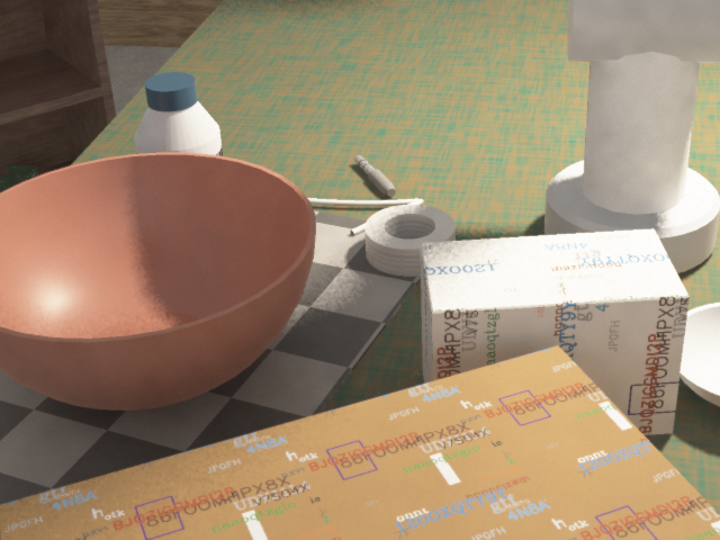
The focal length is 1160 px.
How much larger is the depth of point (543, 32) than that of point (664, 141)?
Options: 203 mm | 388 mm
388 mm
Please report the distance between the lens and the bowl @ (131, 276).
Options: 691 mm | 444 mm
691 mm
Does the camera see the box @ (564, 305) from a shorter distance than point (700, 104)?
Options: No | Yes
Yes
